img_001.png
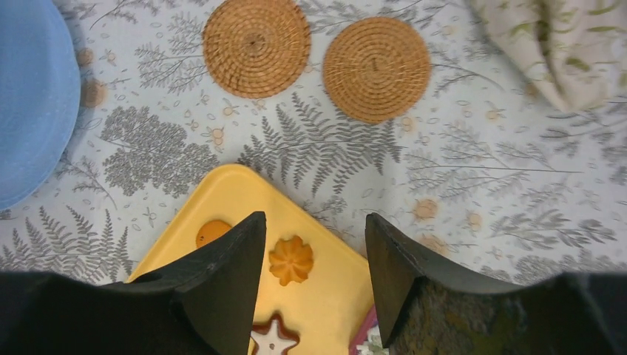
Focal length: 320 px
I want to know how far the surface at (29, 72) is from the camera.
327 millimeters
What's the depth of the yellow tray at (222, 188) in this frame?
308 millimeters
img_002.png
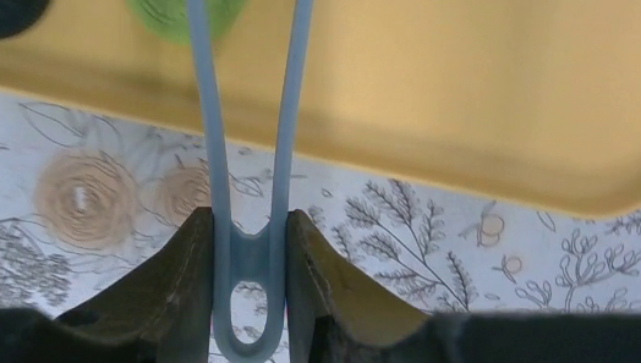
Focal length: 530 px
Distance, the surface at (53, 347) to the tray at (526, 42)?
200 millimeters
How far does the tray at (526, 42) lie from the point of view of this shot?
202 millimeters
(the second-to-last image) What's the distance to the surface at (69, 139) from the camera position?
305 millimeters
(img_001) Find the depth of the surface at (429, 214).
295 millimeters
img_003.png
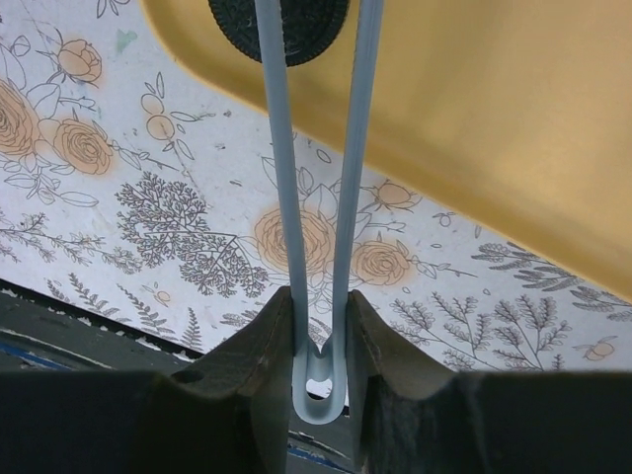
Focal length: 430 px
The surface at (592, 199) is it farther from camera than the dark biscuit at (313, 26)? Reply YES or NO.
YES
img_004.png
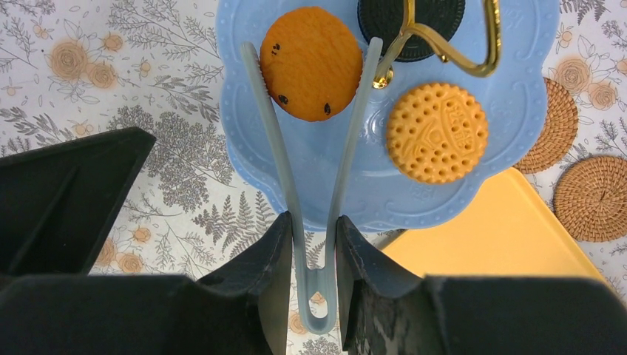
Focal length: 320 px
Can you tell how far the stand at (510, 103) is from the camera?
148 millimeters
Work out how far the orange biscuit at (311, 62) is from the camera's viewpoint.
121 millimeters
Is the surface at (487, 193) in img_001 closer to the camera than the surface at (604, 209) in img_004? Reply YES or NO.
YES
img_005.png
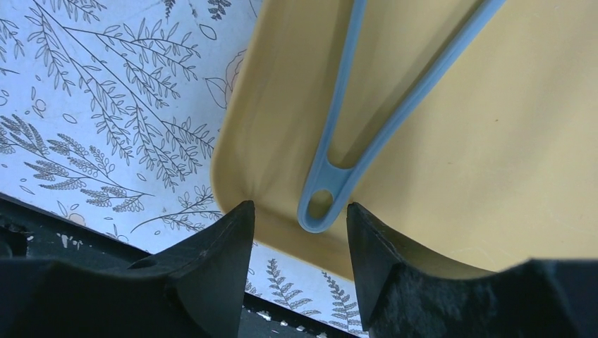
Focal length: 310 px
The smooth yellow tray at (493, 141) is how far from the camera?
138 millimeters
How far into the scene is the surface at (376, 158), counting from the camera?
147 millimeters
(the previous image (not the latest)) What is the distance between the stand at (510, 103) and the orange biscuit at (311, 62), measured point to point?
97 millimeters
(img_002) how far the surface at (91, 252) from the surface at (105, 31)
87 millimeters
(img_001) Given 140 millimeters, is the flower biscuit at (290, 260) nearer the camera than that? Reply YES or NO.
NO
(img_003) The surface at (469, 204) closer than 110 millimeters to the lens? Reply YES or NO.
NO
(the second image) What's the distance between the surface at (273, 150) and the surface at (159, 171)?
46 millimeters
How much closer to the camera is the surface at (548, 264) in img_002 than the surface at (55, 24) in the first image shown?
81 millimeters
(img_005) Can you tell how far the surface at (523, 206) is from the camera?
146 millimeters
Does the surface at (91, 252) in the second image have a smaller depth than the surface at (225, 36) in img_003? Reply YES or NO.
NO
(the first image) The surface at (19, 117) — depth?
327 millimeters
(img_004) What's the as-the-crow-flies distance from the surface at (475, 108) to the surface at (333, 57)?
72 millimeters
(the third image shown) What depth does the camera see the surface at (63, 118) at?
190 millimeters
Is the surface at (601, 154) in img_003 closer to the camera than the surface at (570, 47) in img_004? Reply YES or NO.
YES
